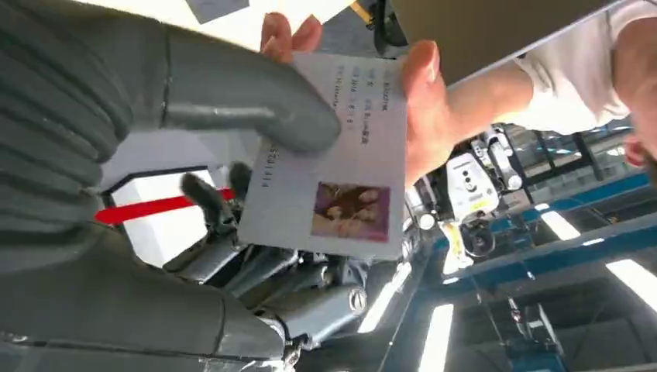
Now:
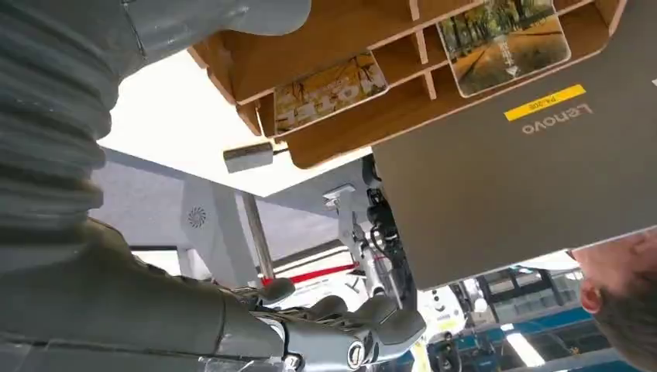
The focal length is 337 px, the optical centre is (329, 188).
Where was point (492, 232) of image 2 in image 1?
[531, 0]
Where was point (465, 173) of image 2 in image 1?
out of view
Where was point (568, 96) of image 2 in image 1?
out of view
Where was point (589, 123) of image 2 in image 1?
out of view
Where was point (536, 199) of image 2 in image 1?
out of view
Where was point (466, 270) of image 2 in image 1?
[495, 57]
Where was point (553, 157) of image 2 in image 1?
out of view
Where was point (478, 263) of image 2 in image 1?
[511, 44]
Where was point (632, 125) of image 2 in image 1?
out of view
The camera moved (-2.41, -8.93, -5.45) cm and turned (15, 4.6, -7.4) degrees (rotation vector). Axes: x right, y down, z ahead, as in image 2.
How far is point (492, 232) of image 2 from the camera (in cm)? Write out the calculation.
Match in image 1: (531, 0)
Lens distortion: small
Without the rotation = (531, 0) rotated by (-15, -4.6, 7.4) degrees = (494, 129)
Shift in y = 129 - 232 = -103 px
Pixels from centre = 129 - 188 = -59 px
Depth = (focal length · move down - pixels from centre · move ahead) / shift = (337 · (-8.93) - (-59) · (-5.45)) / (-103) = (-3009.41 - 321.55) / (-103) = -3330.96 / (-103) = 32.3 cm
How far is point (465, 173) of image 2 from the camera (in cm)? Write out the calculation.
Match in image 1: out of view, so can't triangulate
Depth ≈ 35.3 cm
